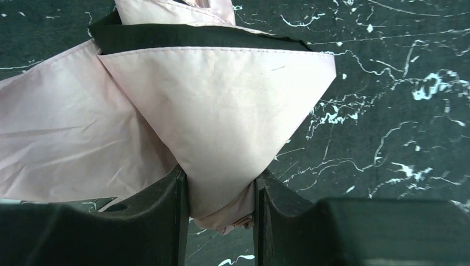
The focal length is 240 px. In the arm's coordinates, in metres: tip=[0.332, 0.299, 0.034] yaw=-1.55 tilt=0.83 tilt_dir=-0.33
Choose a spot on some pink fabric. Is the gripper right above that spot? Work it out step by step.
Pink fabric: at (224, 101)
Where the gripper would land: (222, 163)
Gap right in the picture ≈ -0.014 m
Gap up in the picture ≈ 0.036 m
Picture right, in the arm's axes = (cos(yaw), sin(yaw)) = (cos(-1.55), sin(-1.55)) = (0.021, -1.000)
Picture up, in the arm's axes = (-sin(yaw), cos(yaw)) = (1.000, 0.021)
Move = gap right × picture right + gap up × picture up = -0.014 × (0.021, -1.000) + 0.036 × (1.000, 0.021) = (0.036, 0.015) m
Target = tip + move = (0.332, 0.299) + (0.036, 0.015) = (0.368, 0.314) m
Length of the move = √(0.036² + 0.015²) = 0.039 m
Lined up (within 0.02 m)? 0.039 ≥ 0.02, so no
